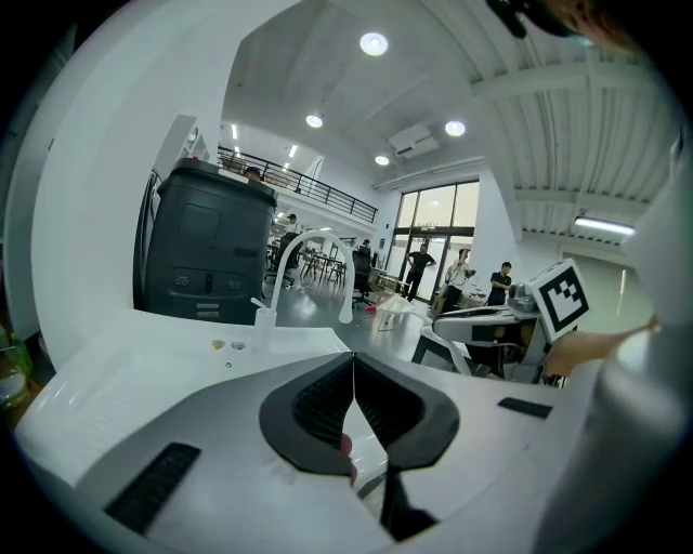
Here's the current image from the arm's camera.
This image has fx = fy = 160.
From where the camera stands, is pixel (270, 343) or pixel (479, 176) closer? -> pixel (270, 343)
Q: distance between pixel (211, 238) and pixel (309, 299), in cm? Round it. Write numbers in words. -> two hundred twenty-five centimetres
Could you estimate how far pixel (302, 170) is from the camera, in cm? Round it. Write numbers in words. -> five hundred twenty-eight centimetres
Determine whether pixel (233, 292) is located at a distance greater than 40 centimetres from the camera. -> yes
In this picture, how far from the camera is pixel (309, 299), in cm? Round it. Write numbers in words. -> two hundred seventy-two centimetres
